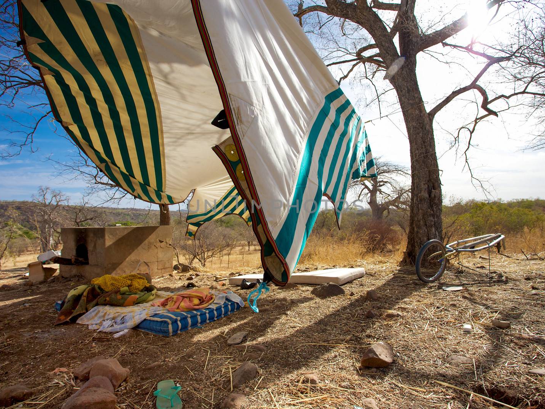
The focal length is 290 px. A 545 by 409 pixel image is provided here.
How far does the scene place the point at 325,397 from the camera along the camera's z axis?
170cm

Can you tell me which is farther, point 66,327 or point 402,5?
point 402,5

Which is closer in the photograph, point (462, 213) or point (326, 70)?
point (326, 70)

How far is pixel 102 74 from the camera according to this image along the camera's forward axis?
3280mm

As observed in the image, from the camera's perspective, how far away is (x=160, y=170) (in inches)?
181

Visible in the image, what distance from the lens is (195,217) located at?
21.1ft

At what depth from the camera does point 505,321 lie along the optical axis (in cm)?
250

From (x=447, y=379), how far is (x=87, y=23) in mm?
4095

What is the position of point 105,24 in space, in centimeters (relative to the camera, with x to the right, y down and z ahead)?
(-161, -173, 284)

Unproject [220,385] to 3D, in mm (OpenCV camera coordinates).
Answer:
(-340, 1177, 1909)

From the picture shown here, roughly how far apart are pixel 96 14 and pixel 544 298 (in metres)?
5.35

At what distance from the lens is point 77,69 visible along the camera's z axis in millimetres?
3148

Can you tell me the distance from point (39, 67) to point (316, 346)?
3772mm

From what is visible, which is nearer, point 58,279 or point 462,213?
point 58,279

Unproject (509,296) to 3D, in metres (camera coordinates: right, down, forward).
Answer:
(2.68, 1.04, 3.30)

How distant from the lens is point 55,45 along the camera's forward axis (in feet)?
9.33

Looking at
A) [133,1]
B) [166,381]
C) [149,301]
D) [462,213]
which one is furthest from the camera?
[462,213]

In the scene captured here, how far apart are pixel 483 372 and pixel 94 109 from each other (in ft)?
14.8

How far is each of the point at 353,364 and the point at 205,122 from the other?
10.9 ft

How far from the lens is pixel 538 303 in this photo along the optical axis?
9.81 ft

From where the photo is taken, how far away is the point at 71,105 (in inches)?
137

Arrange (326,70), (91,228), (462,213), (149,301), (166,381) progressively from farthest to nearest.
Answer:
(462,213) > (91,228) > (149,301) > (326,70) > (166,381)

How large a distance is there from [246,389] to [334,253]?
21.8 ft
